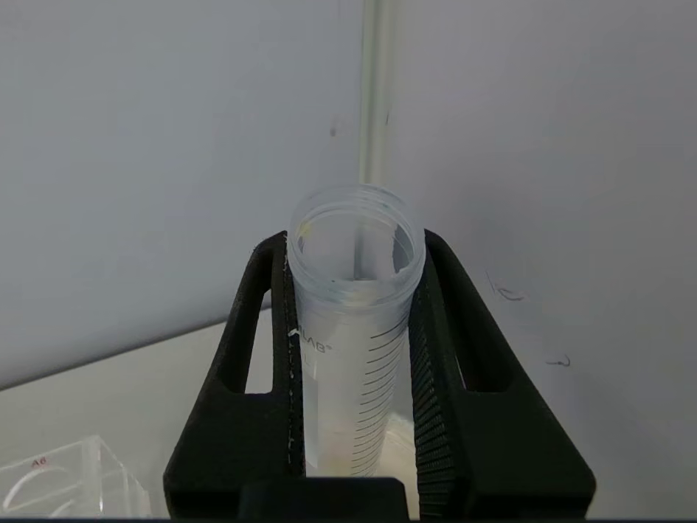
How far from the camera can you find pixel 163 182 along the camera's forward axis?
26.4 centimetres

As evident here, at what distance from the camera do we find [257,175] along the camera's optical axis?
288 mm

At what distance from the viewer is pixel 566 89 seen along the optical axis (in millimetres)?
166

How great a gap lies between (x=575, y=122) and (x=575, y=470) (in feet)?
0.39

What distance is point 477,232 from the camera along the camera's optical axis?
9.47 inches

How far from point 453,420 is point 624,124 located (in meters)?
0.11

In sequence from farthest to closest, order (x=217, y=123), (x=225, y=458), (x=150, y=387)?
(x=150, y=387), (x=217, y=123), (x=225, y=458)

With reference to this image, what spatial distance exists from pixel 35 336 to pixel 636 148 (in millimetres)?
335

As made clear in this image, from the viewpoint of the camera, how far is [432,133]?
0.25 meters

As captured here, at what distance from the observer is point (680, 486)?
17.3cm

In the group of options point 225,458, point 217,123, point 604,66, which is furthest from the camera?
point 217,123

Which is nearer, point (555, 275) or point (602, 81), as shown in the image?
point (602, 81)

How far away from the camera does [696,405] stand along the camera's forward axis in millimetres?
158

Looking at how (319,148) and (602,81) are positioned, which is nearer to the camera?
(602,81)

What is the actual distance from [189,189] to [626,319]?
223 mm

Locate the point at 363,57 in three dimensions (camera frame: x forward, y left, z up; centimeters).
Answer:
(26.9, -0.8, 11.3)

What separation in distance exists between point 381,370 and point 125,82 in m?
0.18

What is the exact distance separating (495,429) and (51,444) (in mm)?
283

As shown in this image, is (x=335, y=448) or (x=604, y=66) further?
(x=335, y=448)

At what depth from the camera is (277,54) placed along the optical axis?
0.24 meters

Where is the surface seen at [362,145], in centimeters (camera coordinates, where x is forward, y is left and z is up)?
(31.0, -0.8, 7.4)

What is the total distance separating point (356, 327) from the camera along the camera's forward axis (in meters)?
0.14

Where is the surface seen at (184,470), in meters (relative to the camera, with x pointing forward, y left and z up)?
(0.087, 0.031, -0.039)
